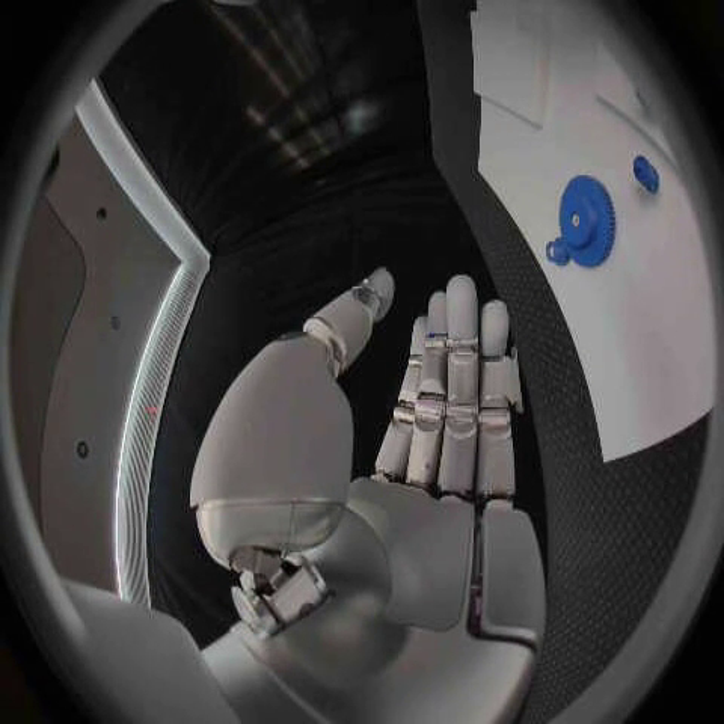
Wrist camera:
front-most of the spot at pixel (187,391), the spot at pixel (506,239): The spot at pixel (506,239)
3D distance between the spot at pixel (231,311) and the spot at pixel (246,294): 0.115 m
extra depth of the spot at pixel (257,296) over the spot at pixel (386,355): 0.239 m
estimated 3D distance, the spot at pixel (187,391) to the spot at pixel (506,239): 1.340 m
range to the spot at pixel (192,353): 0.973 m
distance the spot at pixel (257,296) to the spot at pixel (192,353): 0.589 m
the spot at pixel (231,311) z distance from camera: 0.889 m
